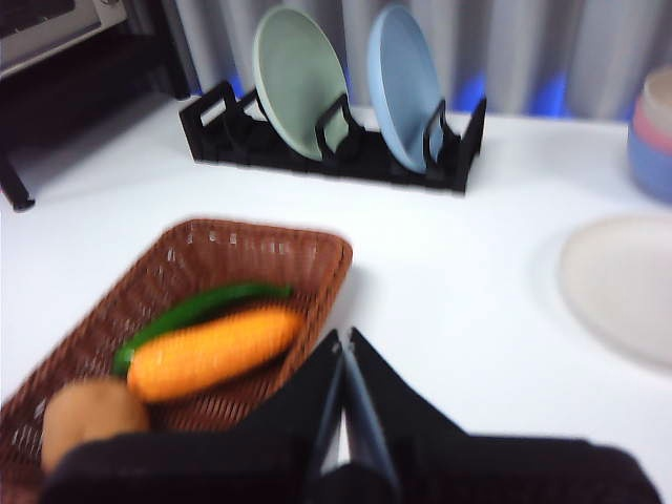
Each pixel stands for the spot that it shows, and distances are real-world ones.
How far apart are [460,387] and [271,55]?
454 mm

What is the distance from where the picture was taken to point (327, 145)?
636 millimetres

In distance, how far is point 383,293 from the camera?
18.74 inches

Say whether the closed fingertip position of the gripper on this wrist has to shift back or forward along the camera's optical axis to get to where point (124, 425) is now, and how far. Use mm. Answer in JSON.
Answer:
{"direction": "forward", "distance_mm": 196}

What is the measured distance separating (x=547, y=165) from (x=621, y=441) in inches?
15.04

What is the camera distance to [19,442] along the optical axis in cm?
33.6

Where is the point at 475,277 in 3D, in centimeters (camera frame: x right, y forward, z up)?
(13.3, 48.0, -2.8)

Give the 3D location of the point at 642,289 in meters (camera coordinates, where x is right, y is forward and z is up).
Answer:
(0.275, 0.439, -0.036)

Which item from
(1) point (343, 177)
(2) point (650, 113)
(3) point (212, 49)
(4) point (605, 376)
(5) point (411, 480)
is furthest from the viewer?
(3) point (212, 49)

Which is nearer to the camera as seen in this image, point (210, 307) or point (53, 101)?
point (210, 307)

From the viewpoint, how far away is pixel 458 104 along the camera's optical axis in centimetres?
76.6

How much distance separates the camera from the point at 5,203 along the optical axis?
2.250 feet

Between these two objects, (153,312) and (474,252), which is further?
(474,252)

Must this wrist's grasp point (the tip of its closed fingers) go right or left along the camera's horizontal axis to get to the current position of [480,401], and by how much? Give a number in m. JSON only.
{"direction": "right", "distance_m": 0.107}

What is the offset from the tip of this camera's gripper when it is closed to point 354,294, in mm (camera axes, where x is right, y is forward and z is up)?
(9, 355, -15)

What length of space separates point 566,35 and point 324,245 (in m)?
0.496

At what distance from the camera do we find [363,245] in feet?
1.763

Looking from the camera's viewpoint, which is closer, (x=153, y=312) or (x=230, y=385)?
(x=230, y=385)

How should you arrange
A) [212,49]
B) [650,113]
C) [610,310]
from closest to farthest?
1. [610,310]
2. [650,113]
3. [212,49]

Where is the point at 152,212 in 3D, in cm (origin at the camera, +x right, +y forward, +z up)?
(-25.4, 63.0, 5.0)

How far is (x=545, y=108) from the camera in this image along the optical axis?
0.729 meters

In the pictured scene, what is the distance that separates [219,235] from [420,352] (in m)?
0.229

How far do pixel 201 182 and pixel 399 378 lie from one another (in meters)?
0.630

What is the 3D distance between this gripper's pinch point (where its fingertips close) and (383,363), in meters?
0.017

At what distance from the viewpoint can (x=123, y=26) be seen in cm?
84.8

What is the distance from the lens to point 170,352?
36.2cm

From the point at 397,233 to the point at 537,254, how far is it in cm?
15.1
